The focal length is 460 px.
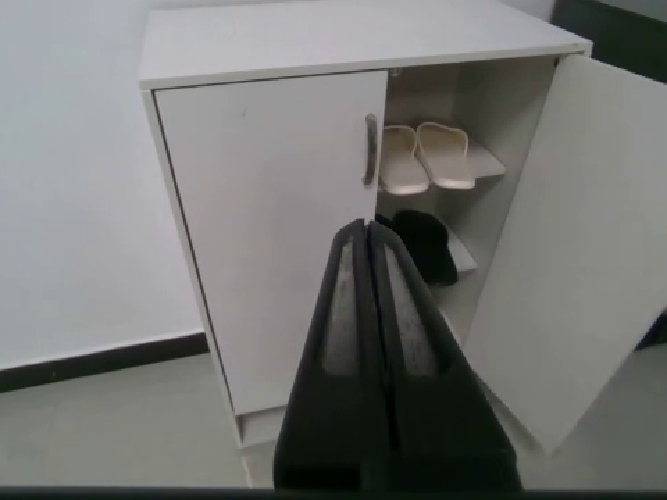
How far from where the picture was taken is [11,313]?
2.801 ft

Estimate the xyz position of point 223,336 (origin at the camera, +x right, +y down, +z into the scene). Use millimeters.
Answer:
(-157, 122, 643)

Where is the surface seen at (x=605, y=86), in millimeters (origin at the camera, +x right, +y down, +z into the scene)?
(308, -186, 520)

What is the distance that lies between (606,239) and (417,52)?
13.56 inches

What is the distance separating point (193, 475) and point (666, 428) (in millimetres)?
1007

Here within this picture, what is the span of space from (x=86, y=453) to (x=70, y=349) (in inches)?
8.42

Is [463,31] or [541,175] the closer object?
[463,31]

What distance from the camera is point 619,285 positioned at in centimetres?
58.9

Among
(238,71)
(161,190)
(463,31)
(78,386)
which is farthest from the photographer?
(78,386)

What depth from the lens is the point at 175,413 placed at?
944mm

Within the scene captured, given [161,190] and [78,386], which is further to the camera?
[78,386]

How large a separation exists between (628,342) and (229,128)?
564 millimetres

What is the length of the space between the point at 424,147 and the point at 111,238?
55.9cm

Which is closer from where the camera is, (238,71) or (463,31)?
(238,71)

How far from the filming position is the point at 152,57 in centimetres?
44.3

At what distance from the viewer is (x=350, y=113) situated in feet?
1.590

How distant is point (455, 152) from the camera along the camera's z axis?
0.681 m

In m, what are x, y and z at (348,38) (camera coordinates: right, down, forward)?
(0.016, -0.234, 0.505)

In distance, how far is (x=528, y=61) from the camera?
603mm

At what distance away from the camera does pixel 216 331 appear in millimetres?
628

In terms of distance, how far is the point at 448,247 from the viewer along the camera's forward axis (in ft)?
2.782

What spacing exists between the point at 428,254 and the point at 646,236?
1.146 ft

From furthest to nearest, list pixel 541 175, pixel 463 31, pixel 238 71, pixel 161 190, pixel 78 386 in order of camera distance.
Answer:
pixel 78 386 > pixel 161 190 > pixel 541 175 > pixel 463 31 > pixel 238 71
